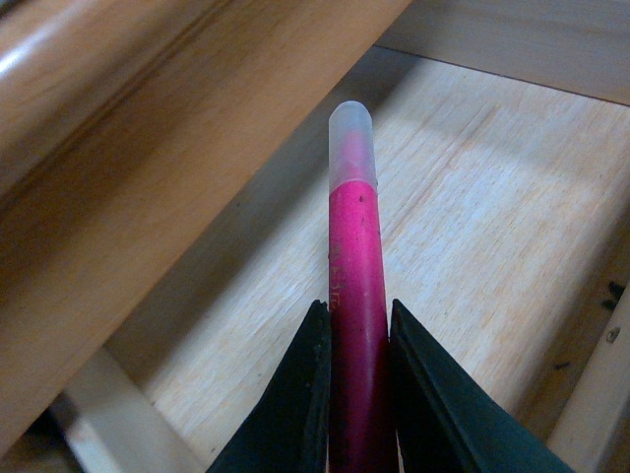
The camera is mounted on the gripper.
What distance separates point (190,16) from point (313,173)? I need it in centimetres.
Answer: 21.4
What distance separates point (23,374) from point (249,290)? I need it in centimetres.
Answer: 15.4
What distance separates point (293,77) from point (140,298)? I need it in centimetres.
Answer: 9.9
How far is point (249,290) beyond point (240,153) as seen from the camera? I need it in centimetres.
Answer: 12.2
